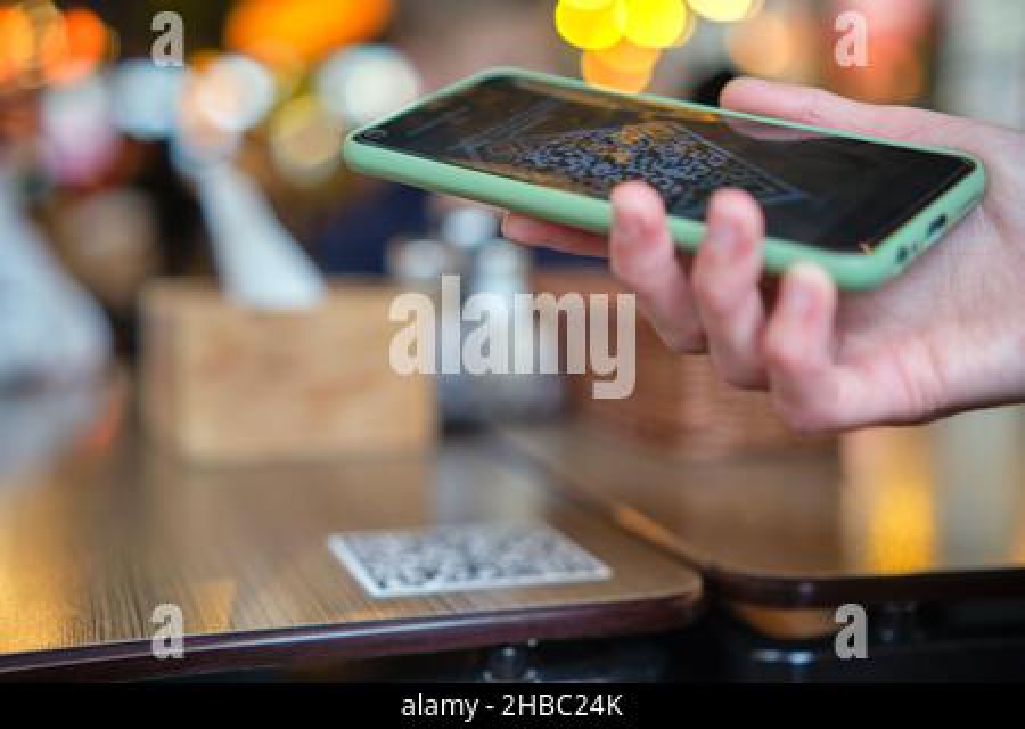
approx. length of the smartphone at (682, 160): 6.1 inches
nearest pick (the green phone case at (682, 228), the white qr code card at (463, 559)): the green phone case
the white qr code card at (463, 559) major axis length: 3.1 inches
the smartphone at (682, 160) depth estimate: 18.1 inches
